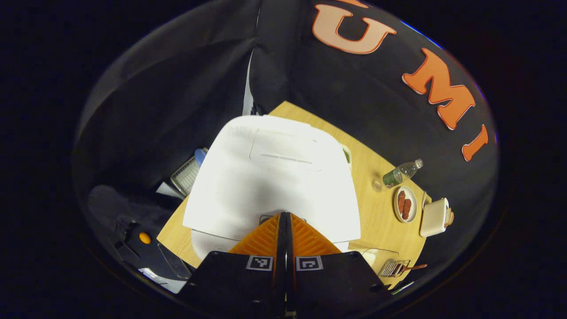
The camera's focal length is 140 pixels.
the spot at pixel (337, 176) depth (from camera) = 22.0cm
range to the spot at pixel (242, 203) = 16.5cm
distance from camera to the rice cooker at (274, 177) = 19.9cm
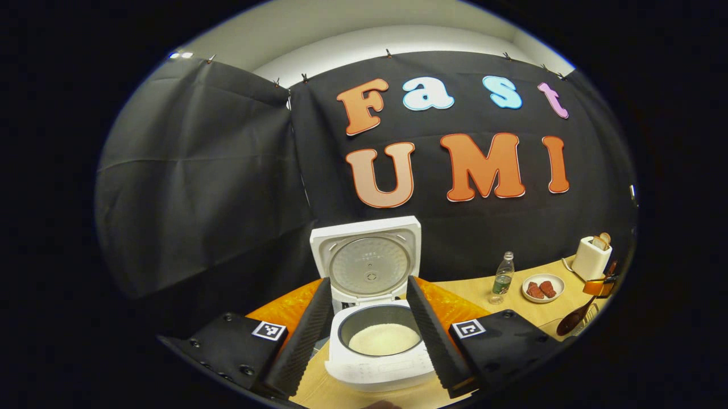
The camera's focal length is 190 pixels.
the spot at pixel (321, 224) depth (from camera) = 102.3cm
range to the spot at pixel (237, 172) = 57.5cm
distance from camera to the spot at pixel (346, 263) = 39.1cm
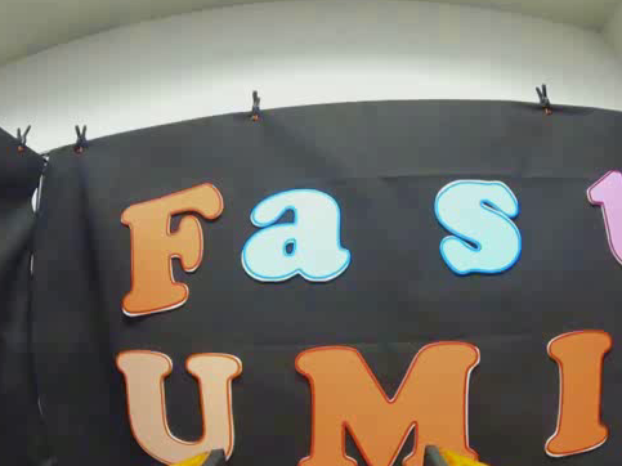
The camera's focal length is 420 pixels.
the spot at pixel (483, 412) depth (from camera) = 62.3cm
range to the spot at pixel (509, 300) = 70.3cm
distance from camera to the spot at pixel (200, 58) = 219.0cm
